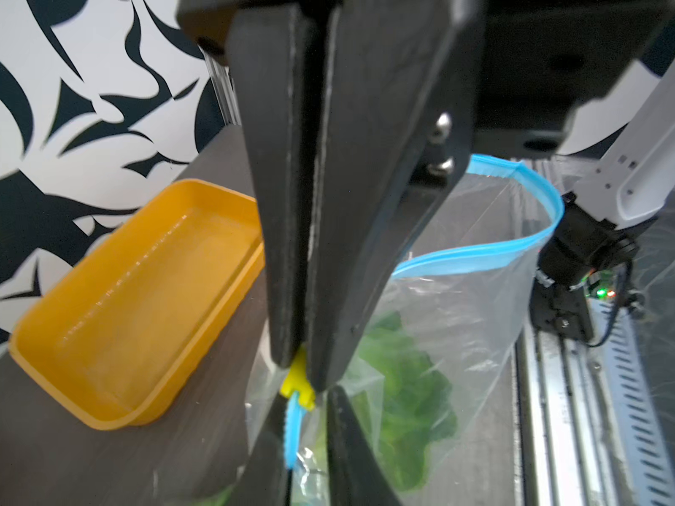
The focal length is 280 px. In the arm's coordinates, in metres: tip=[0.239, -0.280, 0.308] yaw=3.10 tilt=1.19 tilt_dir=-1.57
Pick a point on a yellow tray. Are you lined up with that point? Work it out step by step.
Yellow tray: pixel (111, 343)
Going straight down, the gripper lands at: (306, 402)
Error right in the picture ≈ -0.317 m
Error up in the picture ≈ 0.146 m
Picture right, in the arm's axes = (cos(yaw), sin(yaw)) = (cos(3.10), sin(3.10)) = (-0.999, 0.042)
Picture up, in the arm's axes = (-sin(yaw), cos(yaw)) = (-0.042, -0.999)
Move = error right × picture right + error up × picture up = -0.317 × (-0.999, 0.042) + 0.146 × (-0.042, -0.999) = (0.311, -0.159) m
New position = tip + move = (0.239, -0.280) + (0.311, -0.159) = (0.550, -0.439) m
Length of the move = √(0.311² + (-0.159)²) = 0.349 m
Lined up (within 0.02 m)? 0.349 ≥ 0.02, so no
